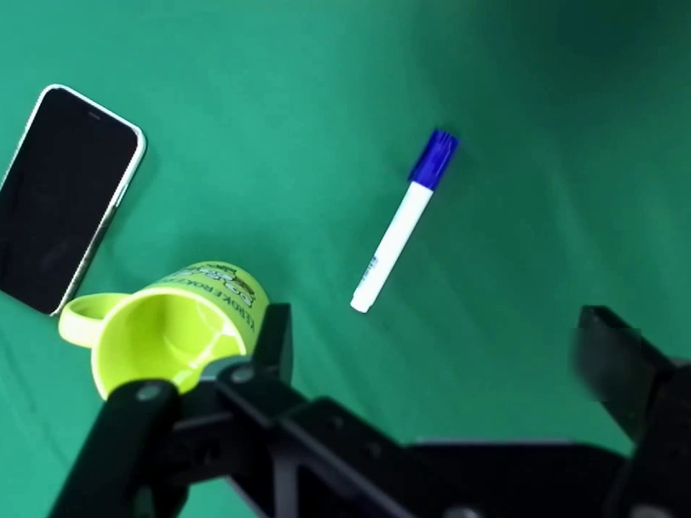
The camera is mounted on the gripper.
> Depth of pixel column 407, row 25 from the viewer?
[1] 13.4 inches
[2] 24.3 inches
[1]
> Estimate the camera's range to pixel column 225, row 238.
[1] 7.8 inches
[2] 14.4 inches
[2]
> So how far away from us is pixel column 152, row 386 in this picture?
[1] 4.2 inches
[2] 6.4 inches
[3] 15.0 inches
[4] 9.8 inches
[1]
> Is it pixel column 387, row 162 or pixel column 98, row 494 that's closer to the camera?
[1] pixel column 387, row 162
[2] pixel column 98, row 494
[2]
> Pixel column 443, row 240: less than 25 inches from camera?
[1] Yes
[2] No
[1]
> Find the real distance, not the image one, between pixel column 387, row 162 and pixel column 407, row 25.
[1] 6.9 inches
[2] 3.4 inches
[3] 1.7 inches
[2]
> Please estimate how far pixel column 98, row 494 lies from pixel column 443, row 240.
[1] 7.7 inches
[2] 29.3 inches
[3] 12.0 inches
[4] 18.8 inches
[3]
